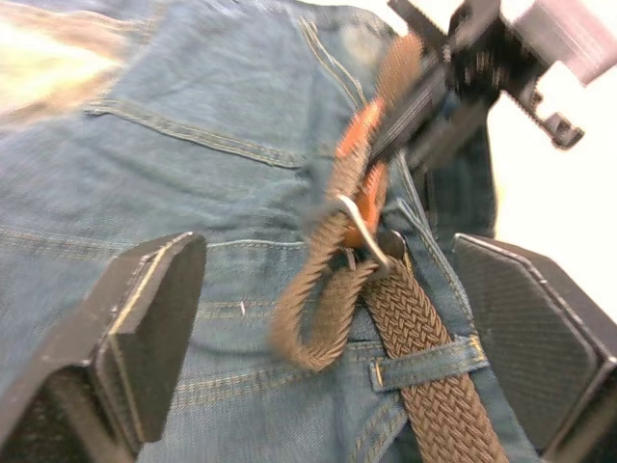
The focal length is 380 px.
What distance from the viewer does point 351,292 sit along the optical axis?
0.19 meters

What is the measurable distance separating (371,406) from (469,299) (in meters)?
0.12

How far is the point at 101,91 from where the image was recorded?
0.23m

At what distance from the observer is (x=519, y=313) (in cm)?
7.6

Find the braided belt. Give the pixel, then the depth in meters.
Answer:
(424, 338), 0.189 meters

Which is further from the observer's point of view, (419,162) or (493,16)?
(419,162)

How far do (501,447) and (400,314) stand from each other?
72 mm

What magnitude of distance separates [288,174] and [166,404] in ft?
0.62

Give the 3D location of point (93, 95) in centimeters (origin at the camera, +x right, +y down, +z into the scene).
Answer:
(-13.0, -8.2, 22.7)

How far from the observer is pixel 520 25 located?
0.16 meters

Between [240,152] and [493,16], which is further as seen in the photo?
[240,152]

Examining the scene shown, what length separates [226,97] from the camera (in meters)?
0.26

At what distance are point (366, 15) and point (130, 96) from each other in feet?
0.76

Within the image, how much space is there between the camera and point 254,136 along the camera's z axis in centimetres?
25.3

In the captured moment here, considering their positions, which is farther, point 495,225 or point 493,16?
point 495,225

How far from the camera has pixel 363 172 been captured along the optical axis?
198 mm

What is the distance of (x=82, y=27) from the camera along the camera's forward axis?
0.815 ft

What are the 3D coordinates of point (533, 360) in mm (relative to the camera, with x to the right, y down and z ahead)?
(43, 25, 72)
